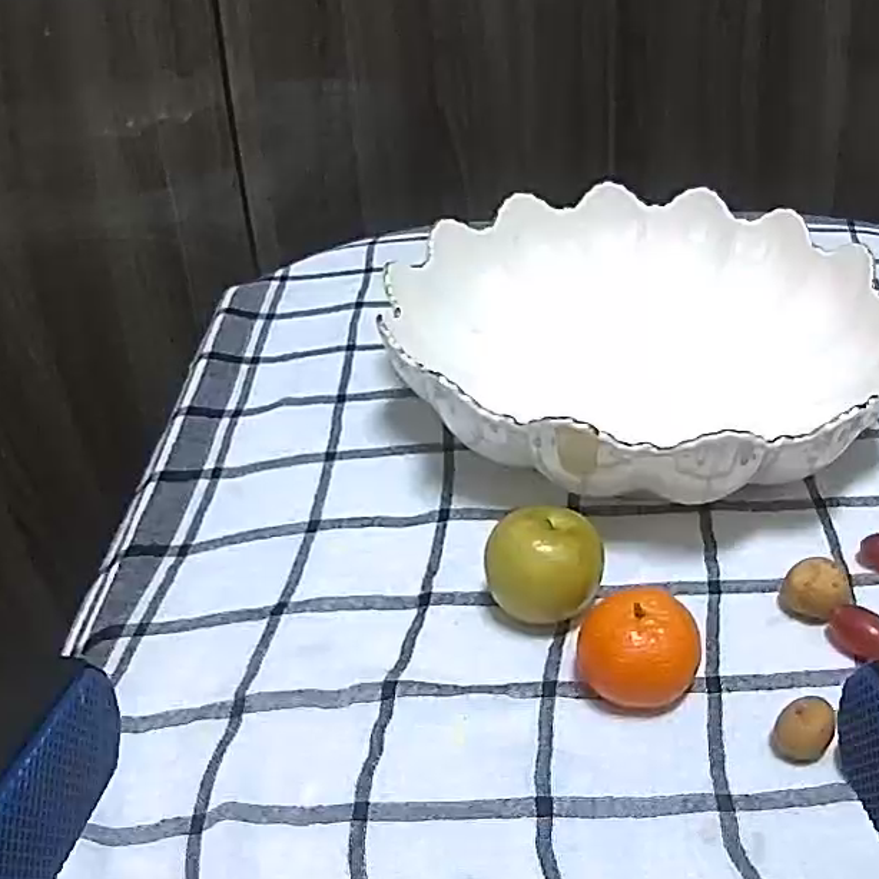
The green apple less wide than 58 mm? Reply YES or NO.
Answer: YES
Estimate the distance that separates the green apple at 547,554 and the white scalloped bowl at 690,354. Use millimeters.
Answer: Best guess: 224 mm.
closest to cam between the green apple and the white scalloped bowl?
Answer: The green apple is closer.
